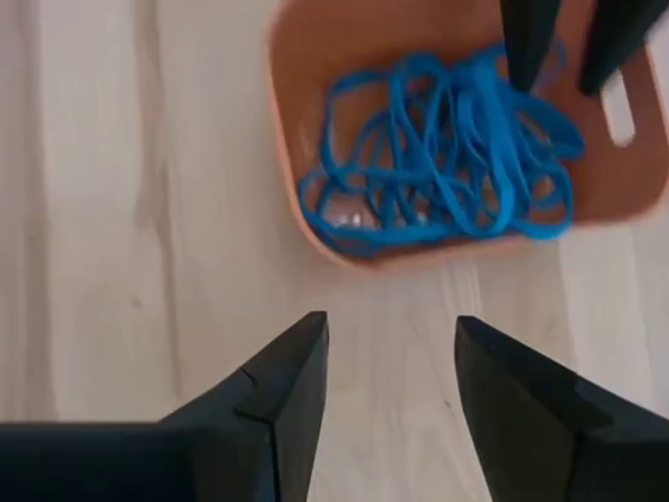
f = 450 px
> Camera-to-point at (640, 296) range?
roughly 23 centimetres
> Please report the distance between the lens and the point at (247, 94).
roughly 21 centimetres
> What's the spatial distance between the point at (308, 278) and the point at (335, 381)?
roughly 5 centimetres
